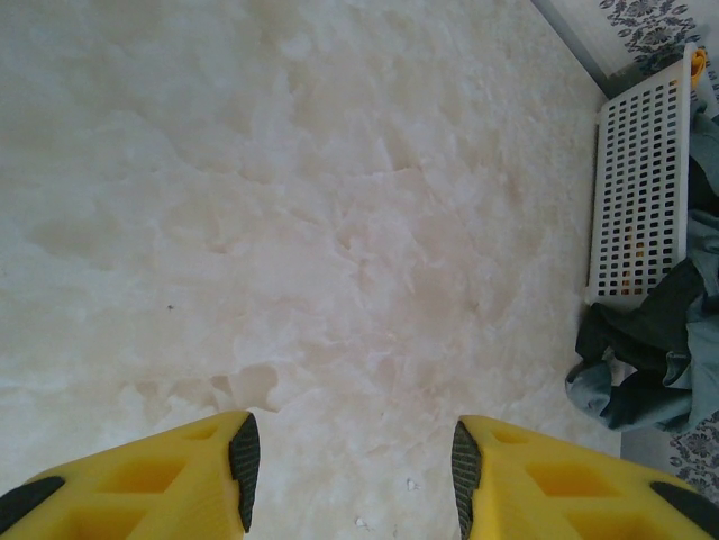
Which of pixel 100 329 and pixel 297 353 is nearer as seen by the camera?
pixel 100 329

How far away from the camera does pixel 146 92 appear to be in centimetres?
21.0

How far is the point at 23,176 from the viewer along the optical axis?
178mm

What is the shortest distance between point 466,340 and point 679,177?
30.7 cm

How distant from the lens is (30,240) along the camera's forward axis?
17.9 centimetres

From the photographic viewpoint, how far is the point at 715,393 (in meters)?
0.420

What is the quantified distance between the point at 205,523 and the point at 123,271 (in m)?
0.164

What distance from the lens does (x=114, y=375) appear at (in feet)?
0.647

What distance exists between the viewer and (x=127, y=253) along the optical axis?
20.3cm

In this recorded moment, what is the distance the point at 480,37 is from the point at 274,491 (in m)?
0.406

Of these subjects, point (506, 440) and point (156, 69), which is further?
point (156, 69)

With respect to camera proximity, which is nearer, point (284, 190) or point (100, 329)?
point (100, 329)

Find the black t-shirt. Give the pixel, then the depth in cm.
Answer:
[635, 335], 46.1 cm

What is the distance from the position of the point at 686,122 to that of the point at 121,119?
0.544 meters

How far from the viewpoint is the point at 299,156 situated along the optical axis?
0.876ft

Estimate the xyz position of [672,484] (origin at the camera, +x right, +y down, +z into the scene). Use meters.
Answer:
(0.047, 0.031, 0.064)

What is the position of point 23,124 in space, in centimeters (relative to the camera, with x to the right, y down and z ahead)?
(-13.4, -6.1, 17.8)

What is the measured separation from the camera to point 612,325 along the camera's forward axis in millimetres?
487
